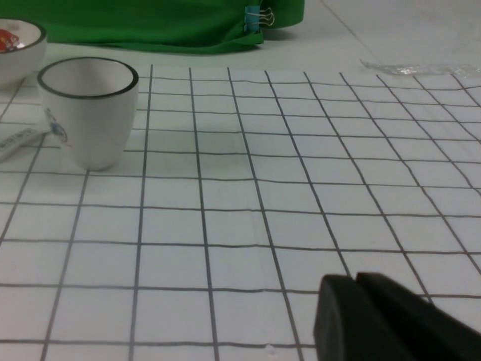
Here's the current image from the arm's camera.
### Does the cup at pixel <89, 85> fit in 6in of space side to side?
Yes.

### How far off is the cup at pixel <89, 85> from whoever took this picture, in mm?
397mm.

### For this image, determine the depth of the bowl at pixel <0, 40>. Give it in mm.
524mm.

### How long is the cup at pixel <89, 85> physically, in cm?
9.7cm.

